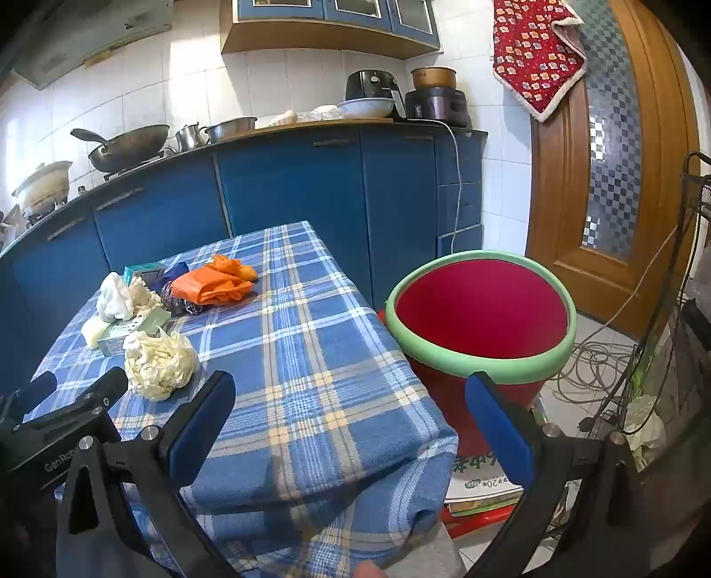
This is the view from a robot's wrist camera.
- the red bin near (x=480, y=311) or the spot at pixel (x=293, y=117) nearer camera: the red bin near (x=480, y=311)
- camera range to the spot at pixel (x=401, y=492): 116 mm
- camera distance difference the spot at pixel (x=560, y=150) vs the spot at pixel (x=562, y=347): 575 mm
